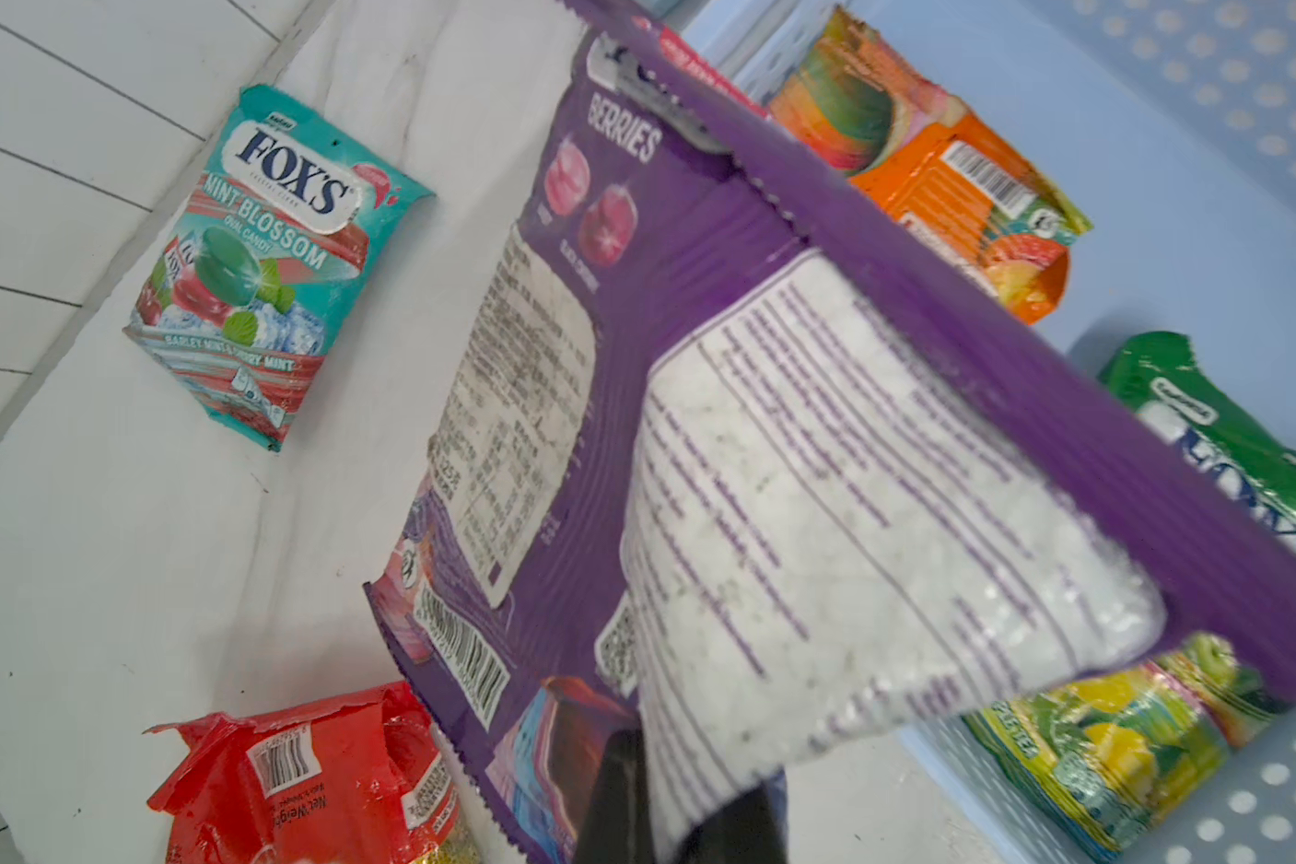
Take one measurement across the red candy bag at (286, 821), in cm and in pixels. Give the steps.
Real size ≈ 13.3 cm
Opposite edges: (173, 825), (459, 816)
Size in pixels = √((459 − 173)² + (825 − 816)²) = 286 px
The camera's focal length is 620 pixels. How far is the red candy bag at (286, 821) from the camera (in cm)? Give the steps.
Depth = focal length × real size / size in pixels = 620 × 13.3 / 286 = 28.8 cm
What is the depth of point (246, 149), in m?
0.336
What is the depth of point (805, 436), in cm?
6.7
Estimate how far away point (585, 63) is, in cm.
9.9
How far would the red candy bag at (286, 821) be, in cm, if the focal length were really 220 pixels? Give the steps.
Depth = focal length × real size / size in pixels = 220 × 13.3 / 286 = 10.2 cm
